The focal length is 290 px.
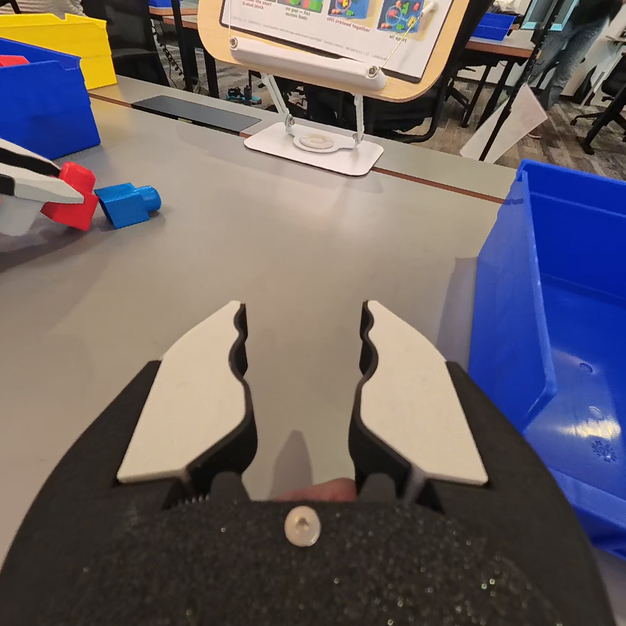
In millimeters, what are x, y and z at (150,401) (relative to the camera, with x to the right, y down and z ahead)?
(-43, 23, 75)

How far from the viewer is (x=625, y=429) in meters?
0.216

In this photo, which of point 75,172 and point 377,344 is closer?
point 377,344

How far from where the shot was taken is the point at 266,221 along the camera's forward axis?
0.363 m

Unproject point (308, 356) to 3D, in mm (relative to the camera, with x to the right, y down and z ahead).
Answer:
(-4, 36, 233)

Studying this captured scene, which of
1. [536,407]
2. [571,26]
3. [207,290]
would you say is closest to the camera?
[536,407]

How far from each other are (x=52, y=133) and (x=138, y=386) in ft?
1.681

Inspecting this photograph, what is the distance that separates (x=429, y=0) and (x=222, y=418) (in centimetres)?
49.7

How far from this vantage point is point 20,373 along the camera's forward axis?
0.197m

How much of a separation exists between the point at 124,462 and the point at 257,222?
1.089 feet

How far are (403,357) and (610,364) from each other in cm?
28.5

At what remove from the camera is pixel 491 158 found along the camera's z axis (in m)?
2.028

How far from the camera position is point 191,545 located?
0.045 m

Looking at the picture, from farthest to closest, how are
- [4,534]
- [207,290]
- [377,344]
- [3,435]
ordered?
[207,290], [3,435], [4,534], [377,344]

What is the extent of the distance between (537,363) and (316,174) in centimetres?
42.9

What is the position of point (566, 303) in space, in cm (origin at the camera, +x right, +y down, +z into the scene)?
(26.3, -1.0, 31.0)

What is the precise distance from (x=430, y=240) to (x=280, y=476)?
322 mm

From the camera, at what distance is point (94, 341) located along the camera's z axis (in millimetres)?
222

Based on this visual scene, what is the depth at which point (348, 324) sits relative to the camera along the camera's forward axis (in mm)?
262

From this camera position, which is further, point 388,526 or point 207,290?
point 207,290

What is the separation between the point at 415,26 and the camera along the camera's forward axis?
0.358m

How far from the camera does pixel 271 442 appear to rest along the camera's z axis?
0.605 feet
